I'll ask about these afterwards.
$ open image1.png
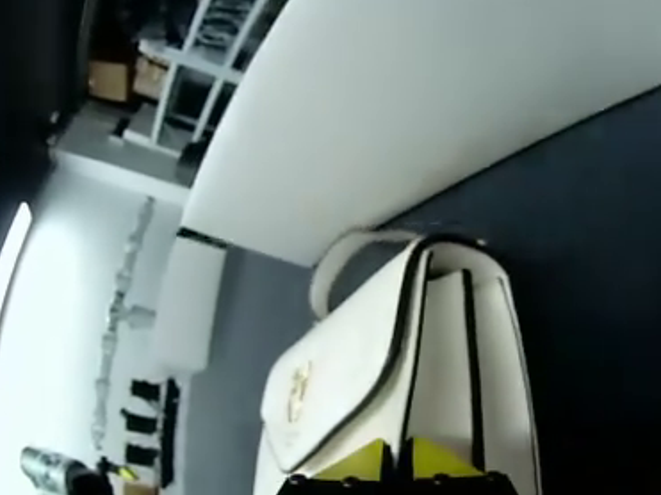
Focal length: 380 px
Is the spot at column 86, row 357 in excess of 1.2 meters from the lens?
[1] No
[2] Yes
2
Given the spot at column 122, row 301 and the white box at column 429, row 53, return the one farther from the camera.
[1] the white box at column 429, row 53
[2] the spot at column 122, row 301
2
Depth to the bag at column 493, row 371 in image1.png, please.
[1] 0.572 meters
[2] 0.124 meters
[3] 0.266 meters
2
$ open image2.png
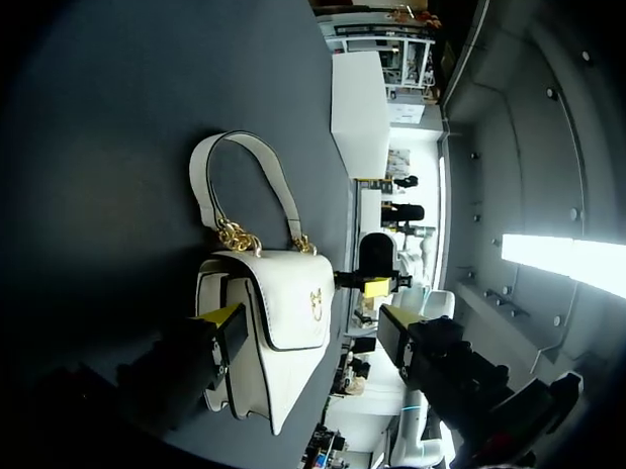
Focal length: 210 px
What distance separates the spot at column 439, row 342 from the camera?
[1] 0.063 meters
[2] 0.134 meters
1
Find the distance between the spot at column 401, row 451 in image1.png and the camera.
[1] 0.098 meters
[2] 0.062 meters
1
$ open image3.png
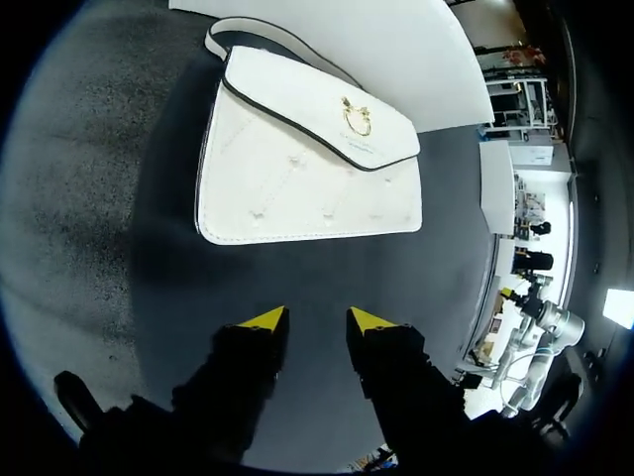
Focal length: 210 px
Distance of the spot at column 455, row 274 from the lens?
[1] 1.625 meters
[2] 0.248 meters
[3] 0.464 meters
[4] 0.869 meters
3
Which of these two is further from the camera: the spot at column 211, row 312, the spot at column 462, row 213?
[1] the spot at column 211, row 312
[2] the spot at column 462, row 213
2
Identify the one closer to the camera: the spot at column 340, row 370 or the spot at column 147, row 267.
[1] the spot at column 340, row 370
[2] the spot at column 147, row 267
2
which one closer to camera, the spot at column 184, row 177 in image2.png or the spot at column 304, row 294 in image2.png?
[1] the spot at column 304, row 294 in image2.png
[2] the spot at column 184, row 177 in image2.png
2
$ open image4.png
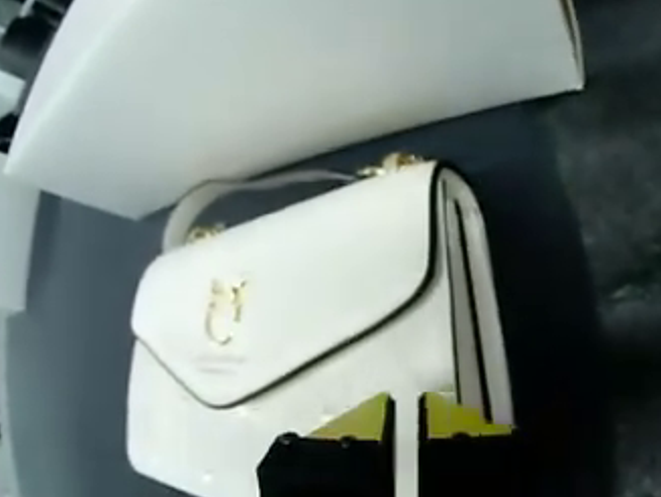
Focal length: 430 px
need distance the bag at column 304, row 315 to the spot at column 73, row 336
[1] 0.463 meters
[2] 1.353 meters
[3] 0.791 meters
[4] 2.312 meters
1
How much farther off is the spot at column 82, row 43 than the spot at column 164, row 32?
0.025 meters
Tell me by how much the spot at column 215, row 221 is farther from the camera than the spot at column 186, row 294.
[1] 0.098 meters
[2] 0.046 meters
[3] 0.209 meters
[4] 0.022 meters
1
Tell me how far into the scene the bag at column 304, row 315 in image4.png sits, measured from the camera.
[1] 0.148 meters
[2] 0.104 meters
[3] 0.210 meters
1
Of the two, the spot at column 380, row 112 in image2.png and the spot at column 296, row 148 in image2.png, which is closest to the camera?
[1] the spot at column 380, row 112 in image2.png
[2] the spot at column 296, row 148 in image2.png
2
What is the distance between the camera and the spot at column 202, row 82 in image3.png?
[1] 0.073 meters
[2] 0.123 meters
2
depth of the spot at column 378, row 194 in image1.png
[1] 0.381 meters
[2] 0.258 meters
2
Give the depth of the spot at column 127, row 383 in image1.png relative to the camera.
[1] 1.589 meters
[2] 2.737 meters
2
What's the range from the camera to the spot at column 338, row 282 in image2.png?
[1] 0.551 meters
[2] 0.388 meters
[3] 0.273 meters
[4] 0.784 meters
2
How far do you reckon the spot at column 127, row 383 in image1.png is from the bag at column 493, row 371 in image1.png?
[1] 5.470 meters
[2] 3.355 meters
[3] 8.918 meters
2
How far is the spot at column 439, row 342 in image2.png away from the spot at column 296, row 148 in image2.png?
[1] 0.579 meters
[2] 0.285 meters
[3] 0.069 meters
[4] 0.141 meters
2
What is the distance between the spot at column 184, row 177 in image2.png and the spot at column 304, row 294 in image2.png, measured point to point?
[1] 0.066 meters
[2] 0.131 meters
2
